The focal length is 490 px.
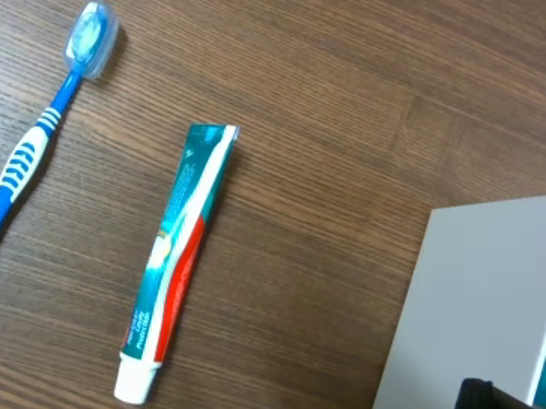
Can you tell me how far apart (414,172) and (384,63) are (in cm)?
6.5

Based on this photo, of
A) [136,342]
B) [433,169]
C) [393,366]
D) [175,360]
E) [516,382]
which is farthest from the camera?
[433,169]

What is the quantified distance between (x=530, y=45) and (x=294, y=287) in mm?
213

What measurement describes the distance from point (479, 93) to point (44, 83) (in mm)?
250

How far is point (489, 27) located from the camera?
317 mm

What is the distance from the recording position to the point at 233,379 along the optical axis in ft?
0.83

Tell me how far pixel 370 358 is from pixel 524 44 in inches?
8.48

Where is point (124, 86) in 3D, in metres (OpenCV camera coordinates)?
(-0.078, -0.062, 0.253)

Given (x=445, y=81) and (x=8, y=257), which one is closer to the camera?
(x=8, y=257)

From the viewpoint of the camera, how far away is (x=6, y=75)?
0.777ft

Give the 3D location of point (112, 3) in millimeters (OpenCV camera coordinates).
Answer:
(-85, -106, 255)

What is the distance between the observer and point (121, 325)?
24.1cm

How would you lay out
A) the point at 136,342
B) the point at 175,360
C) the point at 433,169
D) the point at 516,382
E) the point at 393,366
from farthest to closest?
1. the point at 433,169
2. the point at 393,366
3. the point at 175,360
4. the point at 136,342
5. the point at 516,382

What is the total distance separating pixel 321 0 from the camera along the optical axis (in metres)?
0.29

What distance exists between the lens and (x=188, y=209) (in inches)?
9.20

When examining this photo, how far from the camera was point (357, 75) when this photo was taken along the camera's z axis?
11.40 inches

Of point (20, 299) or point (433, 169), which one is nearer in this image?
point (20, 299)

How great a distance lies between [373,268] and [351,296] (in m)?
0.02

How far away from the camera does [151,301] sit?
0.741 feet

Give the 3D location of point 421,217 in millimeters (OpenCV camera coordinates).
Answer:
(85, 8, 292)

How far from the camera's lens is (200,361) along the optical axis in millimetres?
251

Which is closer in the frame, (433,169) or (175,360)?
(175,360)

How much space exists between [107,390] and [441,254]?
18.8cm
